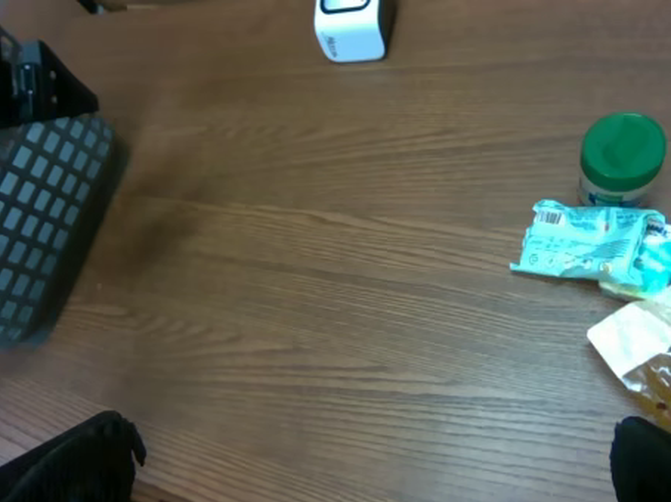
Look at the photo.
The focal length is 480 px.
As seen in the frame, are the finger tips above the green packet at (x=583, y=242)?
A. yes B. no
B.
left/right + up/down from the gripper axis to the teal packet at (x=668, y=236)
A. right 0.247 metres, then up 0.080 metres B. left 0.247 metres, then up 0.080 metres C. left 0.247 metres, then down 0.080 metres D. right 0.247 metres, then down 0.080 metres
D.
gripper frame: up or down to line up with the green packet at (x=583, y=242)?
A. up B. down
B.
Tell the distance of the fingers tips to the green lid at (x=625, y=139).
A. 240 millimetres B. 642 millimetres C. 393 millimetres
C.
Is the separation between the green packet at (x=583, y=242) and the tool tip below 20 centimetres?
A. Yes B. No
B.
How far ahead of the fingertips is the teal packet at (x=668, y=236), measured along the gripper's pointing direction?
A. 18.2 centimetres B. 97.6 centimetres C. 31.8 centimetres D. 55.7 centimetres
C.
